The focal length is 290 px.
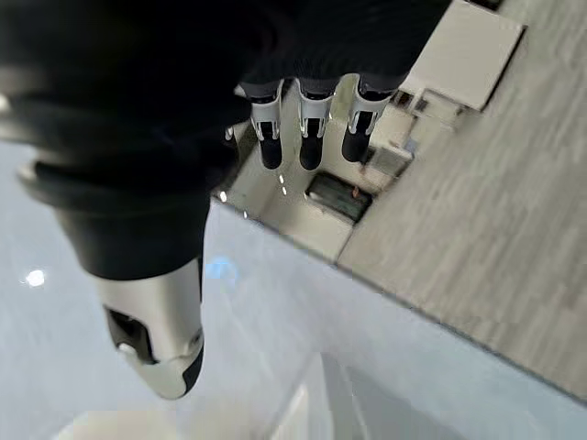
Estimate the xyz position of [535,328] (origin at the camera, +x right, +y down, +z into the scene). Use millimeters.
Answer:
(921, 341, 1036)

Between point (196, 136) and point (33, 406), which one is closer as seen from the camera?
point (196, 136)

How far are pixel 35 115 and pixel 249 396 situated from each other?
472mm

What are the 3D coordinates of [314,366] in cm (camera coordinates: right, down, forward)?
(5.0, 19.0, 41.6)

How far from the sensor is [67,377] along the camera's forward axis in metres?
0.477

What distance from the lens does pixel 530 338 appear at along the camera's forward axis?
1.034 metres

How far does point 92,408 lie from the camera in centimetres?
46.6

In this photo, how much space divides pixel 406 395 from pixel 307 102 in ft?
1.404

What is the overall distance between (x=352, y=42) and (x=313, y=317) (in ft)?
1.346

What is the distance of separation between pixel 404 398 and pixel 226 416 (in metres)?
0.262

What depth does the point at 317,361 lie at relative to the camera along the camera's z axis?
41.3 centimetres

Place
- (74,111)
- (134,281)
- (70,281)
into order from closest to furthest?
(74,111) → (134,281) → (70,281)

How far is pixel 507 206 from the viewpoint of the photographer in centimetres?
156.4

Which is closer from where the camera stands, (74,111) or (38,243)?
(74,111)

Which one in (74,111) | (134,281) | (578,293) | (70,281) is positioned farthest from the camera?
(578,293)

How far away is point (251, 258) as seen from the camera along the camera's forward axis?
1.549 ft

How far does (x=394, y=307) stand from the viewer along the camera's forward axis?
0.428 m

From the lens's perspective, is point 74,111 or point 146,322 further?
point 146,322

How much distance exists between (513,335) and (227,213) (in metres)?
1.243

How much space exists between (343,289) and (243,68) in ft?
1.361

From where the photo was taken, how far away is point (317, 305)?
17.49 inches

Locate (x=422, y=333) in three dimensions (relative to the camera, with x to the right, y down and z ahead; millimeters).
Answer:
(206, 143, 417)

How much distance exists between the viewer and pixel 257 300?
45.9cm
